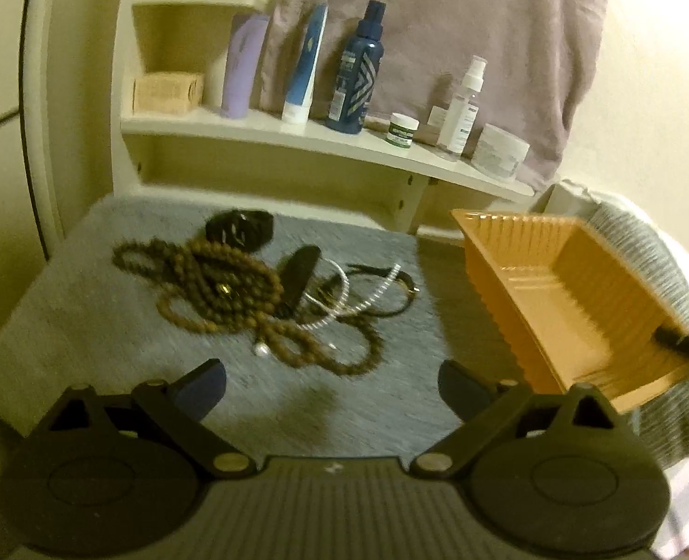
Input: What's the z-distance of the blue-and-white tube located at (303, 65) from the camera? In inches, please.
Output: 11 inches.
Input: Say the depth of the white tub located at (500, 150). In inches, please.
Output: 14 inches.
Input: Is the grey cloth located at (88, 310) further back in the scene than the spot at pixel (574, 136)? Yes or no?
Output: No.
Input: Tell me the distance from the viewpoint to the lilac tube located at (243, 65). In inches, please.
Output: 11 inches.
Input: Please estimate how far the spray bottle located at (463, 106) lies from the pearl located at (262, 350). In inches, please.
Output: 13 inches.
Input: what is distance of the small green-labelled jar located at (403, 130) to the camera
In inches, please.
Output: 14 inches.
Input: How far does the spray bottle located at (463, 106) lie from the point of view of this shot? In inches, please.
Output: 13 inches.
Input: Need to know the nearer one: the spot at pixel (449, 116) or the dark blue bottle located at (357, 69).
Output: The dark blue bottle located at (357, 69).
